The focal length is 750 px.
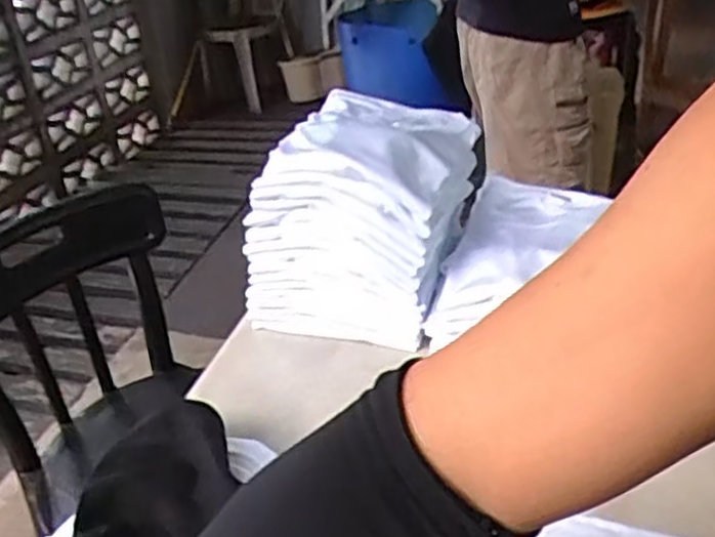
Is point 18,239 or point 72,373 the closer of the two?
point 18,239

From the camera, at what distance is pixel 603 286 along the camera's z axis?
10.24 inches

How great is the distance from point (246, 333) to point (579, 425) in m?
0.660

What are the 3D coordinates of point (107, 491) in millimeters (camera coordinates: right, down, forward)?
(-206, 184, 618)

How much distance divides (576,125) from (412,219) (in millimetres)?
1278

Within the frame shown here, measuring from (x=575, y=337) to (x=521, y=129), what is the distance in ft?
5.682

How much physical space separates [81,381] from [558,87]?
1595 mm

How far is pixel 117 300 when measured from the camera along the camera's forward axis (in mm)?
2601

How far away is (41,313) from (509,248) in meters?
2.004

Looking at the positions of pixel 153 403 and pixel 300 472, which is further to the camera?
pixel 153 403

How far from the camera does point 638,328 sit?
0.248 m

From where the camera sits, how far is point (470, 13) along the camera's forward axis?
1774 mm

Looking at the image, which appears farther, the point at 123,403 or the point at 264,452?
the point at 123,403

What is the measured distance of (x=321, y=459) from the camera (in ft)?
1.109

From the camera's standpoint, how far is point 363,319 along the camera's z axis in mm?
836

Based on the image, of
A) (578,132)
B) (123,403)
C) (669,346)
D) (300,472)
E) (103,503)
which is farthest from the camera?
(578,132)

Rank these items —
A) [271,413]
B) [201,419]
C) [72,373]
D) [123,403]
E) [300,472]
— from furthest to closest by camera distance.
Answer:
[72,373] → [123,403] → [271,413] → [201,419] → [300,472]

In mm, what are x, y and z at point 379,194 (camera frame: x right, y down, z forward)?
(22, -75, 756)

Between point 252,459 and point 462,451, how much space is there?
437mm

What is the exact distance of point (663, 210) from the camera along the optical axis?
0.247 m

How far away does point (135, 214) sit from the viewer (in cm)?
116.2

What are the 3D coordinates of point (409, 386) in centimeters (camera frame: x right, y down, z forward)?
(2.2, 4.9, 31.3)

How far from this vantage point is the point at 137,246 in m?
1.251
